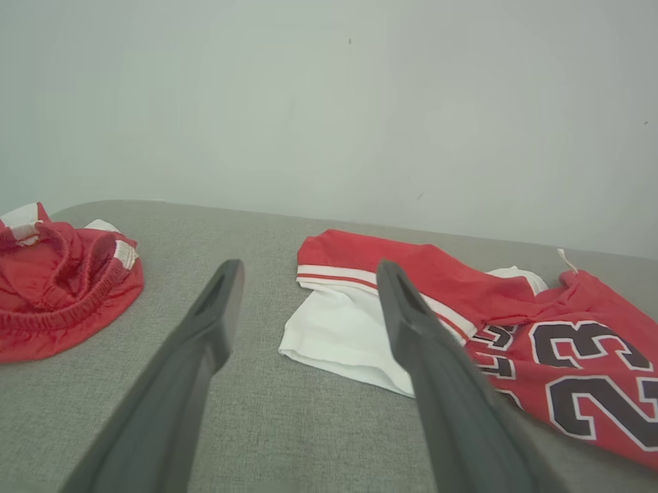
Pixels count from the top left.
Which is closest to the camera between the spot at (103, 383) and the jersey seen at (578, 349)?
spot at (103, 383)
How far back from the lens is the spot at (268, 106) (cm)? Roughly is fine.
59
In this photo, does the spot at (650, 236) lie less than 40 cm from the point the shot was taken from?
no
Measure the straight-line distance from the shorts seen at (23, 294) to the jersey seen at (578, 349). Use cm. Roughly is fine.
41
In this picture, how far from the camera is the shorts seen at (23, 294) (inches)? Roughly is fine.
9
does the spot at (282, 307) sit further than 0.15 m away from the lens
yes
